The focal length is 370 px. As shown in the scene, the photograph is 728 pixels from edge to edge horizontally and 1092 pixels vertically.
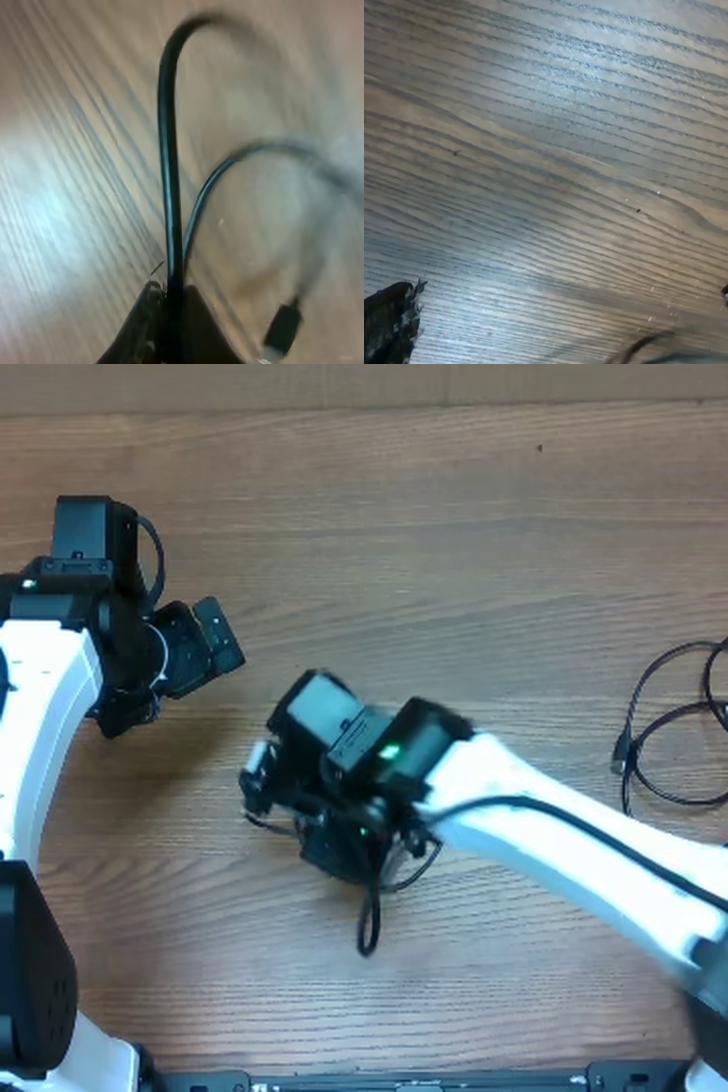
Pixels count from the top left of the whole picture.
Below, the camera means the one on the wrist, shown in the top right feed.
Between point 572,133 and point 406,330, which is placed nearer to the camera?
point 406,330

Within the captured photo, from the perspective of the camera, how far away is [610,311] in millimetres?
227

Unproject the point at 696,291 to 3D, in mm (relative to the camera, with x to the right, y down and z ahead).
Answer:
(99, 73, 233)

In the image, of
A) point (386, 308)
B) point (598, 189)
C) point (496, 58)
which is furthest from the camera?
point (598, 189)

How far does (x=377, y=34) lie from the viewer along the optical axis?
0.17 m

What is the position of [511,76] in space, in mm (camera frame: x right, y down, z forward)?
(-16, -50, 178)

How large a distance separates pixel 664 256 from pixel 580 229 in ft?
0.19

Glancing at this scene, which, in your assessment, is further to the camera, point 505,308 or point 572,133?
point 505,308

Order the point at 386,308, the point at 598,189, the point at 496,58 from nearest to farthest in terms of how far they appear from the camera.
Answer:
the point at 386,308 < the point at 496,58 < the point at 598,189

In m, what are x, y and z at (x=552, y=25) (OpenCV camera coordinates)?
(0.003, -0.073, 0.173)

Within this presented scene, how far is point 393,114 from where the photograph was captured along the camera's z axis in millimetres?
177

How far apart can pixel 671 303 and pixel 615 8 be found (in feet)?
0.59

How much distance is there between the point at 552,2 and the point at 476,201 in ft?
0.34

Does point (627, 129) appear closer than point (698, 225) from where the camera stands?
Yes

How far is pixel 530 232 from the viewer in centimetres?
20.4

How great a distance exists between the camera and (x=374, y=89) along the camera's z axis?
0.17 meters

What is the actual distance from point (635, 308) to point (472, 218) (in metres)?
0.12

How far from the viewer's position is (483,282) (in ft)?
0.69

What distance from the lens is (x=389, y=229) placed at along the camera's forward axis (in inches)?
7.61

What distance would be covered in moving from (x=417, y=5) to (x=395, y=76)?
3.2cm

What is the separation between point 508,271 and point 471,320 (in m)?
0.04

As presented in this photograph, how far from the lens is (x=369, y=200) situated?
188mm

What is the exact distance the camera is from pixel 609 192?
0.20m
